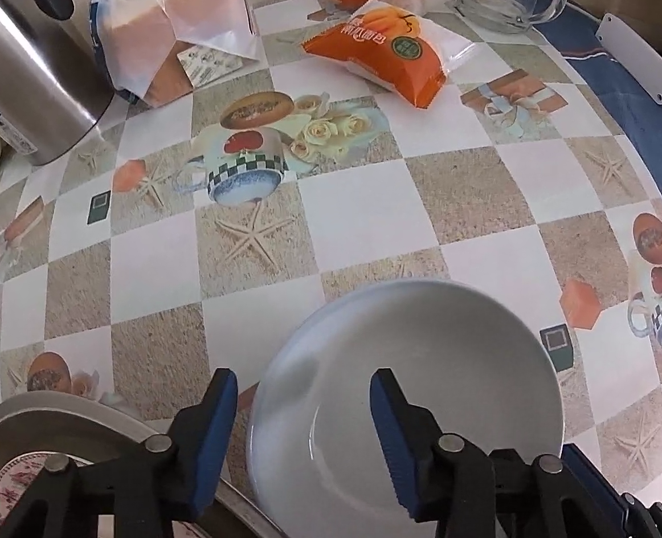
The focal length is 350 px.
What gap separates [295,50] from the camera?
0.261 metres

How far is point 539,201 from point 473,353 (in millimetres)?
126

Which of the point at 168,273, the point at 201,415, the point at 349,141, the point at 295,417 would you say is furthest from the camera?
the point at 349,141

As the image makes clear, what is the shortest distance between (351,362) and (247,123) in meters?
0.183

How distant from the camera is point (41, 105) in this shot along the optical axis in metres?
0.204

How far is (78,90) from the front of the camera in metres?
0.230

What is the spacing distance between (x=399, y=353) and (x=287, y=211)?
4.23 inches

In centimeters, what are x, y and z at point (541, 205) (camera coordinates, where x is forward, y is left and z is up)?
(19.2, -13.5, 4.2)

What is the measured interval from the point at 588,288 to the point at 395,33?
0.682 ft

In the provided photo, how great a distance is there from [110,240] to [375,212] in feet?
0.581

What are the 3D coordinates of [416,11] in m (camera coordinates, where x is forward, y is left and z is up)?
(0.252, -0.084, 0.238)

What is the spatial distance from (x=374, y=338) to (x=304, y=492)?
0.067m

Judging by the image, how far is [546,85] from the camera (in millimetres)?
232

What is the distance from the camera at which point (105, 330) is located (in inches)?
7.24

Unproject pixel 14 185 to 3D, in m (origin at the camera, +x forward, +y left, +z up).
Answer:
(0.251, 0.334, 0.097)

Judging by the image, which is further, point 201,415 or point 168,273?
point 168,273

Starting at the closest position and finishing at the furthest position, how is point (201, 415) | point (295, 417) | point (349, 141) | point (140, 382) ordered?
point (201, 415) → point (295, 417) → point (140, 382) → point (349, 141)

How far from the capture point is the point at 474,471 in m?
0.065

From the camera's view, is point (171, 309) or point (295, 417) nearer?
point (295, 417)

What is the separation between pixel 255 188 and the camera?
21.0 cm

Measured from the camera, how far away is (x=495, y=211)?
0.632ft

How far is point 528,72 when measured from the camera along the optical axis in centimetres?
23.7
